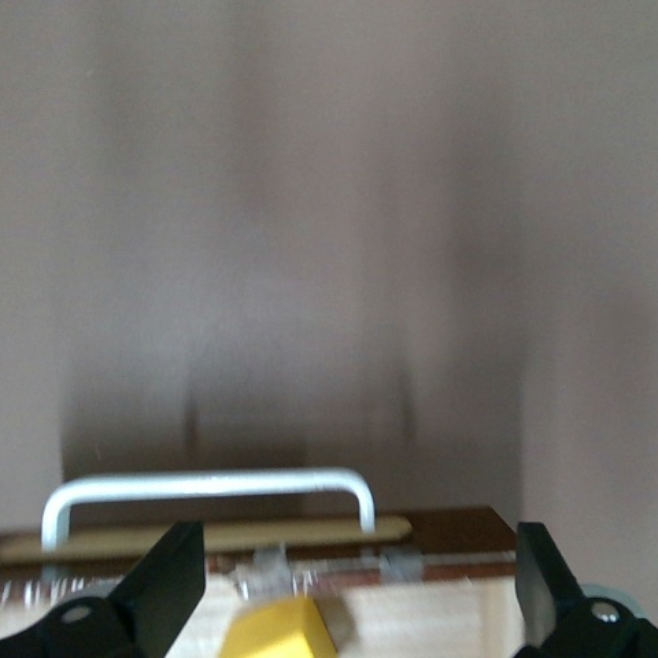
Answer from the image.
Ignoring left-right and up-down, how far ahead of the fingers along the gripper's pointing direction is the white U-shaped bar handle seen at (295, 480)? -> Still 17.2 centimeters.
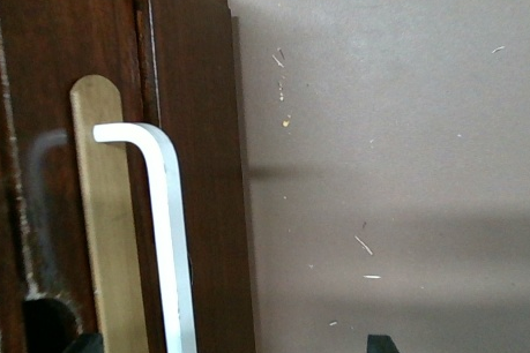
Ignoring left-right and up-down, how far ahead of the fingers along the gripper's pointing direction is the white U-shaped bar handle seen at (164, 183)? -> Still 1.6 centimeters.
